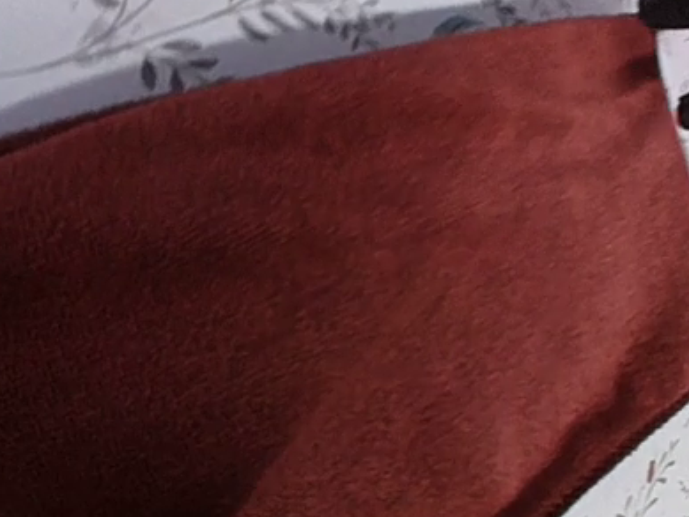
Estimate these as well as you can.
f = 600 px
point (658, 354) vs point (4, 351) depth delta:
106 millimeters
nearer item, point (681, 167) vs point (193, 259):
point (193, 259)
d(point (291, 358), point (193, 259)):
29 millimeters
